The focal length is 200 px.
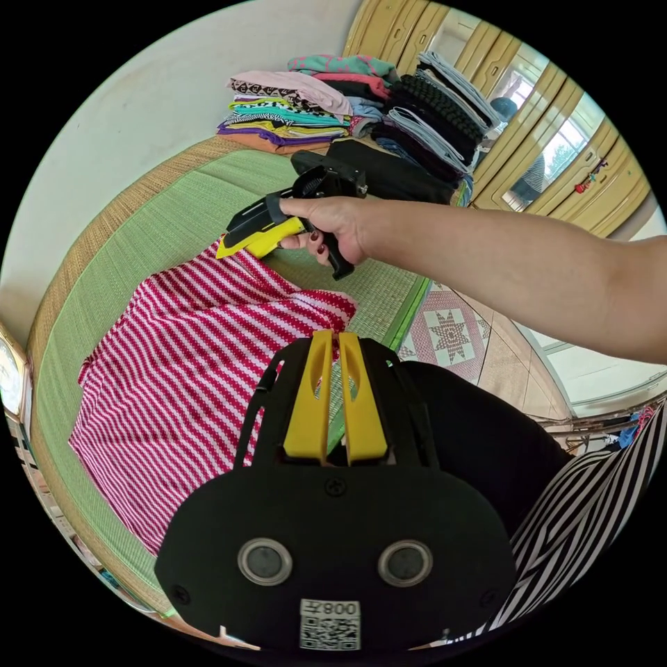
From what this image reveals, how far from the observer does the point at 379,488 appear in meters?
0.046

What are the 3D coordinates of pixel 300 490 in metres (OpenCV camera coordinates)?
(-0.010, 0.043, 0.046)

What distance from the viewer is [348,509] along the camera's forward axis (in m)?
0.042

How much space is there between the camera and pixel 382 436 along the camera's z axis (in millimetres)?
67

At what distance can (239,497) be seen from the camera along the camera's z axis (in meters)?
0.042

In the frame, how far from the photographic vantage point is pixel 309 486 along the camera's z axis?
0.047 m

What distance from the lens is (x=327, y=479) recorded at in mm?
49

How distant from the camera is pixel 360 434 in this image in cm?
6.8

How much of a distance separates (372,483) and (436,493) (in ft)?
0.067

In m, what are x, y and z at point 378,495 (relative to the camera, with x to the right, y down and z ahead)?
(0.012, 0.044, 0.044)

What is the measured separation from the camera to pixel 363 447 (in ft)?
0.210

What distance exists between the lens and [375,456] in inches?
2.45

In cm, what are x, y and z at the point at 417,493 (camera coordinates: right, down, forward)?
(2.4, 4.5, 4.4)
